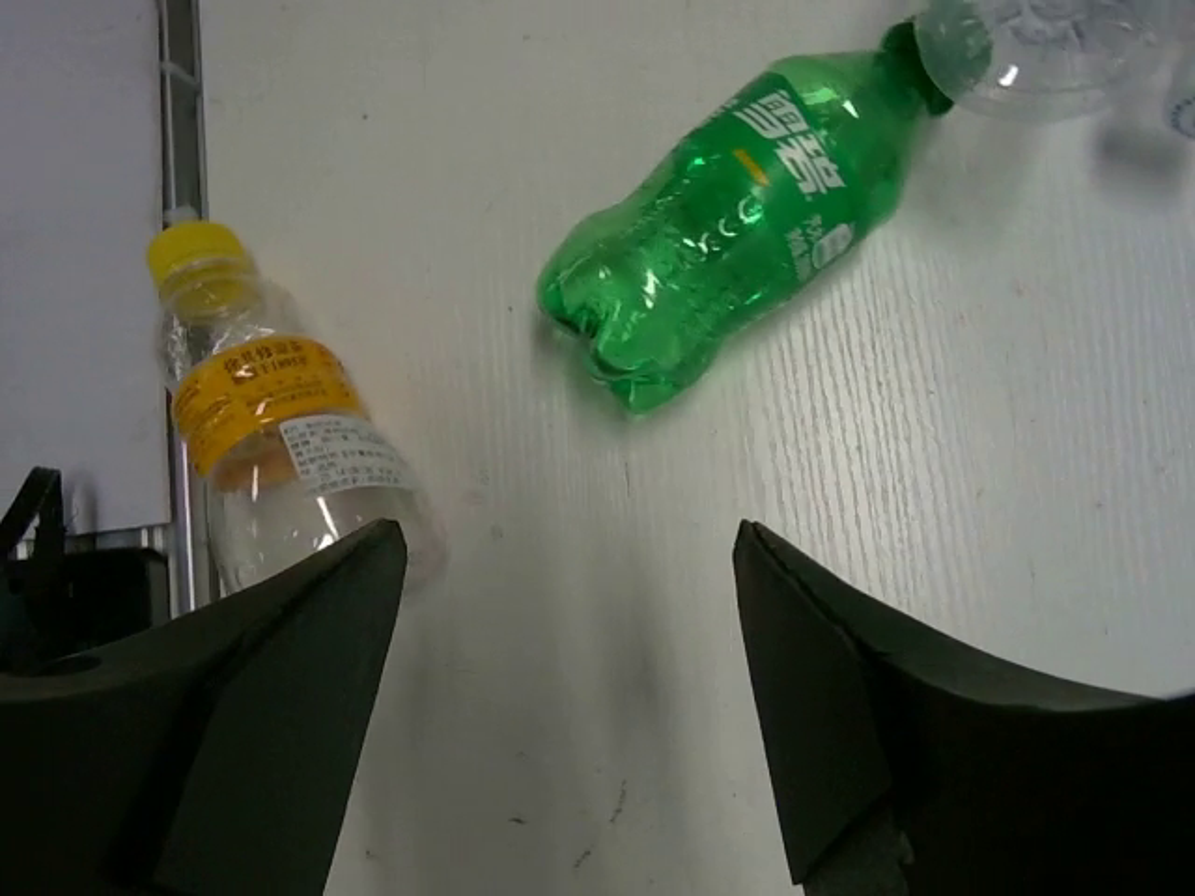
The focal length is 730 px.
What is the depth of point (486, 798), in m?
0.26
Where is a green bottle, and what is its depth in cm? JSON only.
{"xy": [794, 168], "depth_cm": 20.3}
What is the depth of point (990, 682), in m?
0.07
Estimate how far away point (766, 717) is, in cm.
12.6
